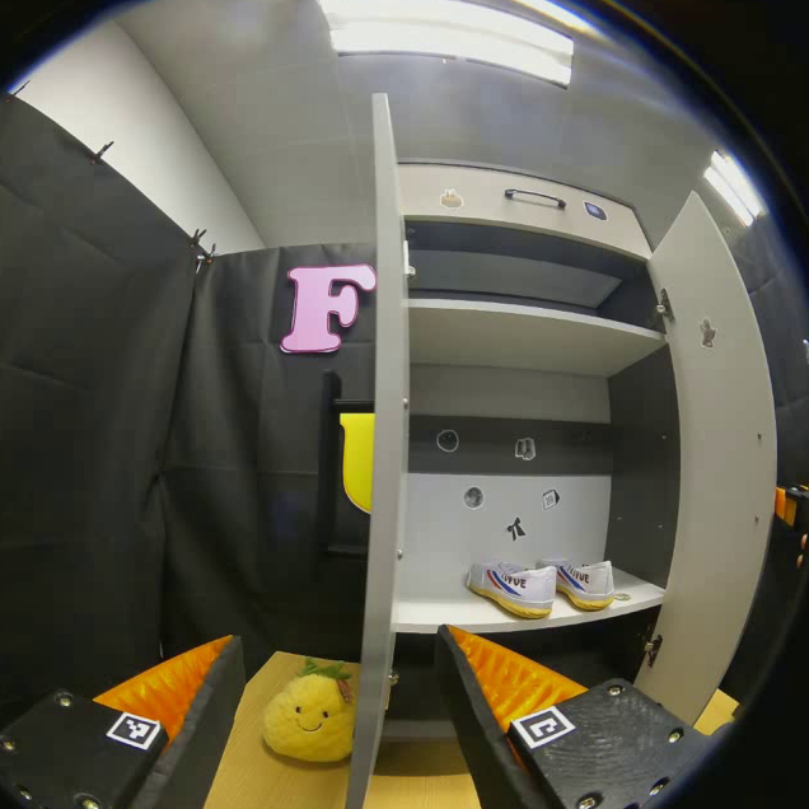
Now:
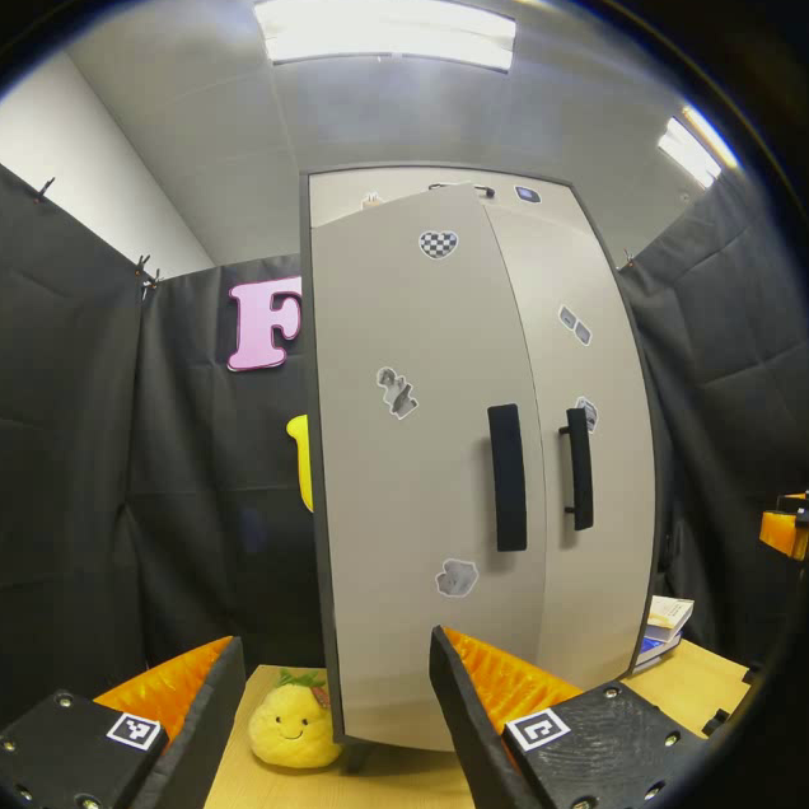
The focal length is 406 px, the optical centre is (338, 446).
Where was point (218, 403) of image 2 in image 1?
[267, 383]
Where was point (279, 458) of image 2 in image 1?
[324, 444]
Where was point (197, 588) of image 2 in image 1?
[225, 566]
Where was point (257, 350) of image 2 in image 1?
[312, 334]
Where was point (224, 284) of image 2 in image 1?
[282, 265]
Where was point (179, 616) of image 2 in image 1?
[202, 594]
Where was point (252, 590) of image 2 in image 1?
[280, 575]
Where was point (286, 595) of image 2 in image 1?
[314, 583]
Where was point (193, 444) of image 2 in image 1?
[237, 421]
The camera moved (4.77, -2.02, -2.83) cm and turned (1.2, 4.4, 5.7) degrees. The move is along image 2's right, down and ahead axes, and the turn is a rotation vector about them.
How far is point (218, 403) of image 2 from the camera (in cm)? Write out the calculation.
Match in image 1: (267, 383)
Lens distortion: too large to triangulate
Depth by eye ≈ 127.3 cm
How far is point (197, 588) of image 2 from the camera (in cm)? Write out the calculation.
Match in image 1: (225, 566)
Lens distortion: too large to triangulate
Depth by eye ≈ 117.5 cm
